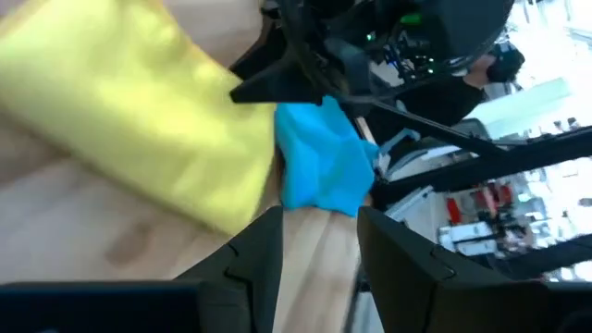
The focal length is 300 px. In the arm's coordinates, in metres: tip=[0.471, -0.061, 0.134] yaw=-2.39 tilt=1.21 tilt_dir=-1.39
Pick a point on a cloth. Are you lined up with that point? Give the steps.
Cloth: at (329, 156)
Spot straight below the gripper: (122, 273)
Offset right in the picture ~ 0.214 m
Offset up in the picture ~ 0.193 m
Picture right, in the arm's axes = (cos(yaw), sin(yaw)) = (cos(-2.39), sin(-2.39)) = (-0.731, -0.683)
Picture up, in the arm's axes = (-sin(yaw), cos(yaw)) = (0.683, -0.731)
Move = offset right * picture right + offset up * picture up = 0.214 * (-0.731, -0.683) + 0.193 * (0.683, -0.731) = (-0.025, -0.287) m
Target = tip + move = (0.471, -0.061) + (-0.025, -0.287) = (0.446, -0.348) m
Length of the move = sqrt((-0.025)**2 + (-0.287)**2) = 0.288 m
Lined up (within 0.02 m)? 0.288 >= 0.02, so no
